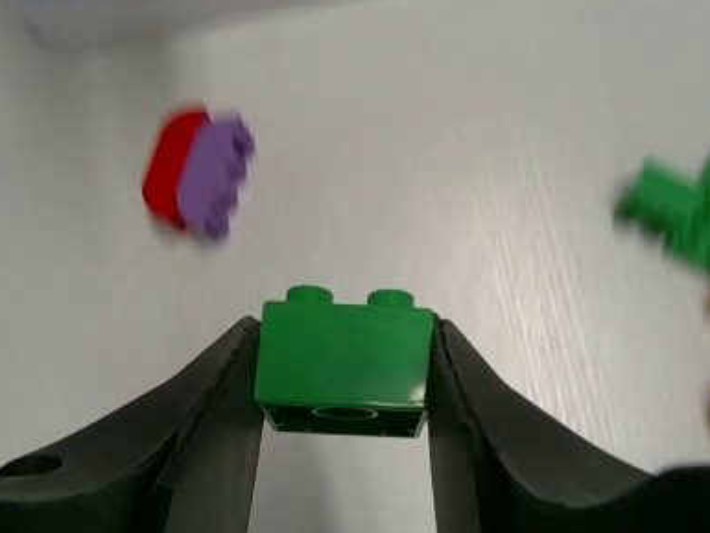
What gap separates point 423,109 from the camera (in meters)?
0.40

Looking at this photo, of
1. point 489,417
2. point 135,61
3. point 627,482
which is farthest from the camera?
point 135,61

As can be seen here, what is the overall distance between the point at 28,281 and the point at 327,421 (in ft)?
1.01

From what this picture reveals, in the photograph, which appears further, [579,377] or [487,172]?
[487,172]

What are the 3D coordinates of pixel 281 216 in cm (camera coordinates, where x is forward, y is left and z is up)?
(39.3, 4.0, 2.7)

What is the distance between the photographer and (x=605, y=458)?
80mm

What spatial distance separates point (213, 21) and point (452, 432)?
14.66 inches

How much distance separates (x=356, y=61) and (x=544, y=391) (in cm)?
20.9

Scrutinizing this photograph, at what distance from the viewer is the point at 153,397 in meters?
0.10

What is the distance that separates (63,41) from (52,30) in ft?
0.04

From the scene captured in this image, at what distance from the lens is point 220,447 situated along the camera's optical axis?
0.10 meters

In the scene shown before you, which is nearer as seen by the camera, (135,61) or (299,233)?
(299,233)

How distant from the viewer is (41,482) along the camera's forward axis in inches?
2.74

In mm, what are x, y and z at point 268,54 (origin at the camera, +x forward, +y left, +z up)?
(415, 49, 122)

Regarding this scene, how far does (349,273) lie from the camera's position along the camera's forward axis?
0.38m

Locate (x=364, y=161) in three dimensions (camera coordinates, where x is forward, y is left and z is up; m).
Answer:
(0.396, -0.005, 0.058)

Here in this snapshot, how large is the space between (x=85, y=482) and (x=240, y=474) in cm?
5.4

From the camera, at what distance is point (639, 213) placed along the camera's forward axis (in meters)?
0.36

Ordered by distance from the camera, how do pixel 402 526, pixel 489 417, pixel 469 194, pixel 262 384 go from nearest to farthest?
pixel 489 417
pixel 262 384
pixel 402 526
pixel 469 194

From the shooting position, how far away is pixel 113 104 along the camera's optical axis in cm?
41.5

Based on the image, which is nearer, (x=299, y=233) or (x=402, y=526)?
(x=402, y=526)

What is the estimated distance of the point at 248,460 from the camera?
0.418ft

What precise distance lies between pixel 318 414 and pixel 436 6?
0.33 metres
